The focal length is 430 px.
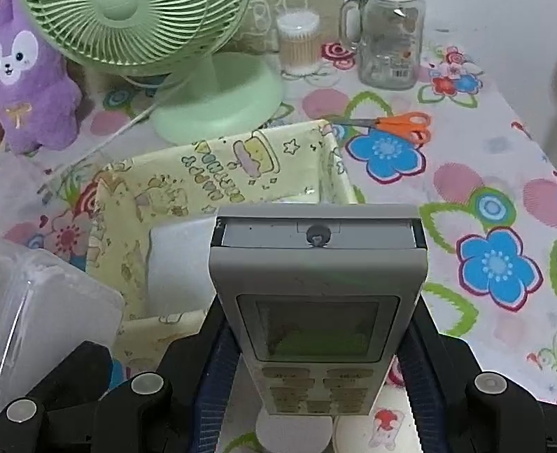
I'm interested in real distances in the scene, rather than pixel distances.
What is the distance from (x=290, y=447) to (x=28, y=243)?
14.21 inches

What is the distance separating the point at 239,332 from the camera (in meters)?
0.106

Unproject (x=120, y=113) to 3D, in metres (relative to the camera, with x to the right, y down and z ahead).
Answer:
(-0.220, -0.151, 0.552)

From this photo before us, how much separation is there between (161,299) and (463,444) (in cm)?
33.4

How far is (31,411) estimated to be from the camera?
0.231ft

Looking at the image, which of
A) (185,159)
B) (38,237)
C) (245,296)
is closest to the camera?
(245,296)

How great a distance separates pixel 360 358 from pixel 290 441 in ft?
0.670

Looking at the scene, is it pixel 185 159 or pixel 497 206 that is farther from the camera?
pixel 497 206

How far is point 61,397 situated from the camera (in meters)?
0.103

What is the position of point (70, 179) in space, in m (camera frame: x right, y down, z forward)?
(-0.260, -0.053, 0.490)

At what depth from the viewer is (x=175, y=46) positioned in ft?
1.141

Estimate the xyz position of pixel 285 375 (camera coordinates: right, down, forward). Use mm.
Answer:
(2, 47, 129)

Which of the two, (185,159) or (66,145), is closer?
(185,159)

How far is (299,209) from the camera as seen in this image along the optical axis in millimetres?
91

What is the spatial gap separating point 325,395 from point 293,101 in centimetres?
42.5

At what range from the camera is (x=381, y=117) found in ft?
1.559

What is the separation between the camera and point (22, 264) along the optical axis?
0.102 m

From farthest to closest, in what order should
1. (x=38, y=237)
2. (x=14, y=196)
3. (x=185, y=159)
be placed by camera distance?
(x=14, y=196)
(x=38, y=237)
(x=185, y=159)

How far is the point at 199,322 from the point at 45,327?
0.502ft

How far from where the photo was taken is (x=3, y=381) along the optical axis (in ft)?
0.304

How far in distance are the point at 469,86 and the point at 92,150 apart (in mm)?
493

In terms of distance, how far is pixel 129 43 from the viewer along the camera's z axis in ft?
1.092

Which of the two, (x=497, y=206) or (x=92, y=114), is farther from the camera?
(x=92, y=114)
